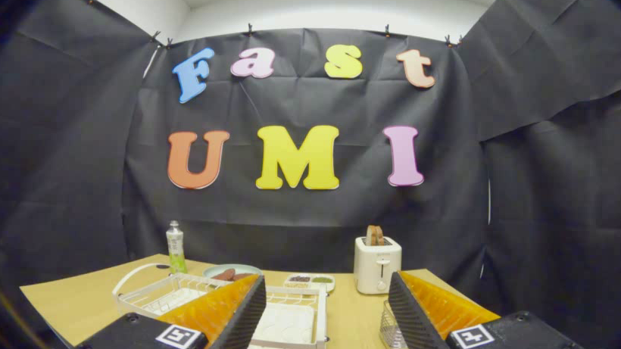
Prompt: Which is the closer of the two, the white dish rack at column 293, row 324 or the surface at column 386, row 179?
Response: white dish rack at column 293, row 324

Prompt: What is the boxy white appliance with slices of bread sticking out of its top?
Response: It is a toaster.

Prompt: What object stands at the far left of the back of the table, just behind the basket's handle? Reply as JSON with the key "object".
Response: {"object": "bottle"}

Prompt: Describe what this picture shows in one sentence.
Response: A two-jawed gripper with orange fingers reaches over a wooden table holding kitchen items, in front of black cloth hung with colourful letters that spell "Fast UMI".

